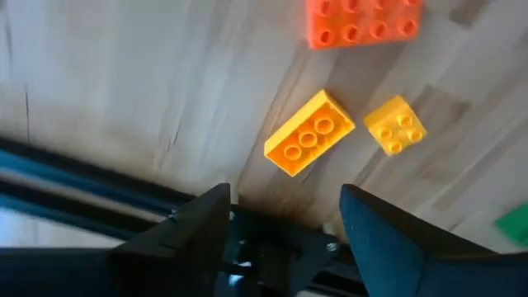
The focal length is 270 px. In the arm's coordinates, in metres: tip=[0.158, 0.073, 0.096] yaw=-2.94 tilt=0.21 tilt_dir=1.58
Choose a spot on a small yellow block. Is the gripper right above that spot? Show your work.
Small yellow block: at (393, 124)
Going straight down, the gripper lands at: (285, 102)
Offset right in the picture ≈ 0.077 m
Offset up in the picture ≈ -0.009 m
Picture right, in the arm's axes = (cos(yaw), sin(yaw)) = (cos(-2.94), sin(-2.94)) = (-0.980, -0.200)
Picture up, in the arm's axes = (-sin(yaw), cos(yaw)) = (0.200, -0.980)
Move = offset right * picture right + offset up * picture up = 0.077 * (-0.980, -0.200) + (-0.009) * (0.200, -0.980) = (-0.077, -0.007) m
New position = tip + move = (0.158, 0.073) + (-0.077, -0.007) = (0.081, 0.066) m
Length of the move = sqrt((-0.077)^2 + (-0.007)^2) = 0.077 m
Lined up (within 0.02 m)? 0.077 >= 0.02, so no
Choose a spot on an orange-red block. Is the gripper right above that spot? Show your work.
Orange-red block: at (349, 23)
Going straight down, the gripper lands at: (285, 102)
Offset right in the picture ≈ 0.035 m
Offset up in the picture ≈ 0.056 m
Picture right, in the arm's axes = (cos(yaw), sin(yaw)) = (cos(-2.94), sin(-2.94)) = (-0.980, -0.200)
Picture up, in the arm's axes = (-sin(yaw), cos(yaw)) = (0.200, -0.980)
Move = offset right * picture right + offset up * picture up = 0.035 * (-0.980, -0.200) + 0.056 * (0.200, -0.980) = (-0.023, -0.062) m
New position = tip + move = (0.158, 0.073) + (-0.023, -0.062) = (0.135, 0.011) m
Length of the move = sqrt((-0.023)^2 + (-0.062)^2) = 0.066 m
Lined up (within 0.02 m)? 0.066 >= 0.02, so no
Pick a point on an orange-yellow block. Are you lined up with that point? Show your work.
Orange-yellow block: at (318, 126)
Going straight down, the gripper lands at: (285, 102)
Offset right in the picture ≈ 0.024 m
Offset up in the picture ≈ -0.012 m
Picture right, in the arm's axes = (cos(yaw), sin(yaw)) = (cos(-2.94), sin(-2.94)) = (-0.980, -0.200)
Picture up, in the arm's axes = (-sin(yaw), cos(yaw)) = (0.200, -0.980)
Move = offset right * picture right + offset up * picture up = 0.024 * (-0.980, -0.200) + (-0.012) * (0.200, -0.980) = (-0.026, 0.007) m
New position = tip + move = (0.158, 0.073) + (-0.026, 0.007) = (0.132, 0.080) m
Length of the move = sqrt((-0.026)^2 + 0.007^2) = 0.027 m
Lined up (within 0.02 m)? 0.027 >= 0.02, so no
